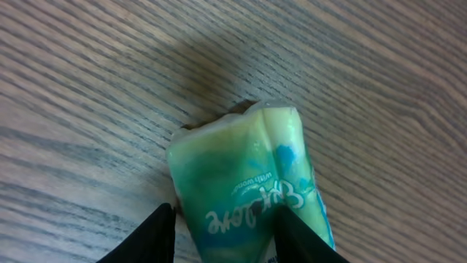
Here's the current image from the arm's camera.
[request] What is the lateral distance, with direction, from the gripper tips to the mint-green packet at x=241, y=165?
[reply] Should be 0.004 m to the right.
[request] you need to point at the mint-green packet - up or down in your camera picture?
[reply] Move up in the image.
